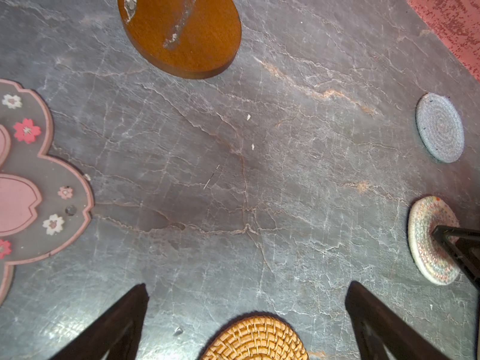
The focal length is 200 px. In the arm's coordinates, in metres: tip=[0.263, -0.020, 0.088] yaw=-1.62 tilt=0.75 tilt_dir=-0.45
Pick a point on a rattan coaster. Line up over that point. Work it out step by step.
Rattan coaster: at (256, 338)
Spot straight below the gripper: (211, 265)
Gap right in the picture ~ 0.038 m
Gap up in the picture ~ -0.054 m
Picture right, in the arm's axes = (cos(yaw), sin(yaw)) = (cos(-1.62), sin(-1.62)) = (-0.049, -0.999)
Picture up, in the arm's axes = (-sin(yaw), cos(yaw)) = (0.999, -0.049)
Move = gap right * picture right + gap up * picture up = 0.038 * (-0.049, -0.999) + (-0.054) * (0.999, -0.049) = (-0.056, -0.035) m
New position = tip + move = (0.263, -0.020) + (-0.056, -0.035) = (0.207, -0.055) m
Distance to move = sqrt((-0.056)**2 + (-0.035)**2) = 0.066 m
Lined up before moving (within 0.02 m)? 0.066 >= 0.02, so no
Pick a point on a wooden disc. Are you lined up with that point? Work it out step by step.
Wooden disc: at (179, 34)
Spot straight below the gripper: (211, 265)
Gap right in the picture ~ -0.037 m
Gap up in the picture ~ 0.188 m
Picture right, in the arm's axes = (cos(yaw), sin(yaw)) = (cos(-1.62), sin(-1.62)) = (-0.049, -0.999)
Picture up, in the arm's axes = (-sin(yaw), cos(yaw)) = (0.999, -0.049)
Move = gap right * picture right + gap up * picture up = -0.037 * (-0.049, -0.999) + 0.188 * (0.999, -0.049) = (0.190, 0.028) m
New position = tip + move = (0.263, -0.020) + (0.190, 0.028) = (0.453, 0.008) m
Distance to move = sqrt(0.190**2 + 0.028**2) = 0.192 m
Lined up (within 0.02 m)? 0.192 >= 0.02, so no
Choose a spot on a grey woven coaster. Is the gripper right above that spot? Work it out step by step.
Grey woven coaster: at (440, 127)
Spot straight below the gripper: (211, 265)
Gap right in the picture ~ 0.342 m
Gap up in the picture ~ 0.166 m
Picture right, in the arm's axes = (cos(yaw), sin(yaw)) = (cos(-1.62), sin(-1.62)) = (-0.049, -0.999)
Picture up, in the arm's axes = (-sin(yaw), cos(yaw)) = (0.999, -0.049)
Move = gap right * picture right + gap up * picture up = 0.342 * (-0.049, -0.999) + 0.166 * (0.999, -0.049) = (0.149, -0.350) m
New position = tip + move = (0.263, -0.020) + (0.149, -0.350) = (0.412, -0.370) m
Distance to move = sqrt(0.149**2 + (-0.350)**2) = 0.380 m
Lined up (within 0.02 m)? 0.380 >= 0.02, so no
